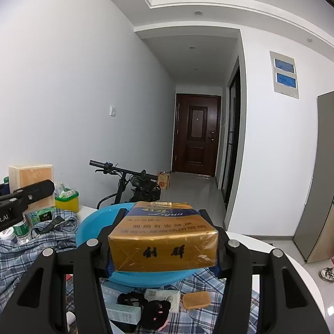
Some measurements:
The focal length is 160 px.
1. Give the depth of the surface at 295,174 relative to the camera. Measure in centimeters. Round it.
Roughly 128 cm.
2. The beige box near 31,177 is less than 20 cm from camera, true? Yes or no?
Yes.
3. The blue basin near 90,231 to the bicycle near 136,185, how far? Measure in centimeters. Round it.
About 103 cm.
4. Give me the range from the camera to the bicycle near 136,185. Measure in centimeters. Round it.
I'd say 139 cm.
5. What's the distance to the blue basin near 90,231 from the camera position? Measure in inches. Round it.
It's about 15 in away.
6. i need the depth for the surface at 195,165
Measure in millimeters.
4284 mm or so.
